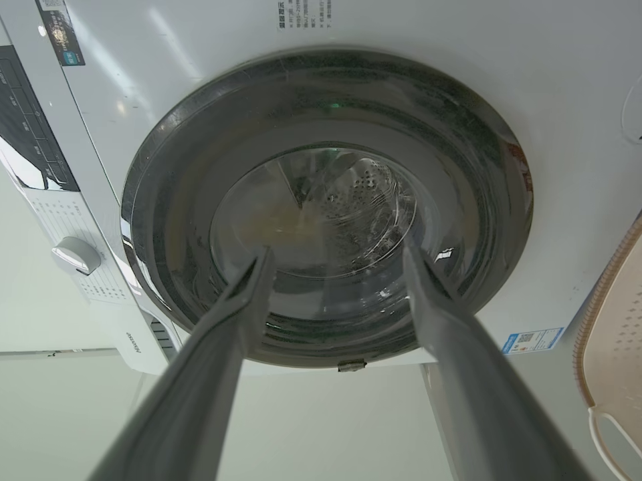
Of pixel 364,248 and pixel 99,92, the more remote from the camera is pixel 364,248.
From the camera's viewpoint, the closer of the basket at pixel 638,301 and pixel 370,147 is pixel 370,147.
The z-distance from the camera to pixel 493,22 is 31.1 cm.
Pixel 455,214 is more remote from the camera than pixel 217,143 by 7.8 cm.
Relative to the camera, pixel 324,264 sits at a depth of 52.9 cm.
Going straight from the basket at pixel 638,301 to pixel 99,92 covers 67.7 cm.
